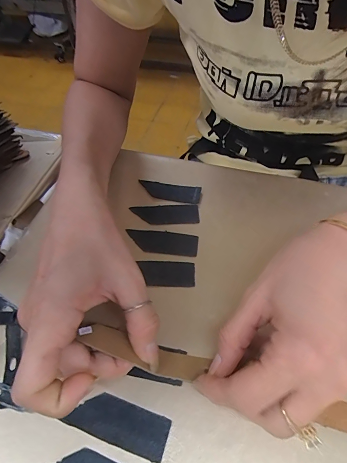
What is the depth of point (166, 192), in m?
0.319
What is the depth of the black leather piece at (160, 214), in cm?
30.1
